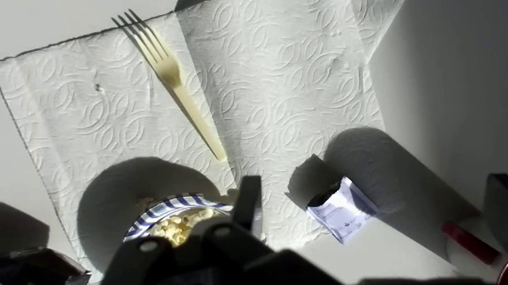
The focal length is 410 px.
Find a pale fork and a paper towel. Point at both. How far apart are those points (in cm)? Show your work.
Pale fork: at (142, 34), depth ≈ 40.9 cm
Paper towel: at (272, 42), depth ≈ 43.0 cm
Offset across the image ≈ 12.7 cm
Depth offset = 43.0 - 40.9 = 2.1 cm
Total distance = √(offset across the image² + depth offset²) = √(12.7² + 2.1²) = 12.9 cm
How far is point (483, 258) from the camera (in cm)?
42.9
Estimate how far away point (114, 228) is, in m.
0.436
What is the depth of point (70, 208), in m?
0.426
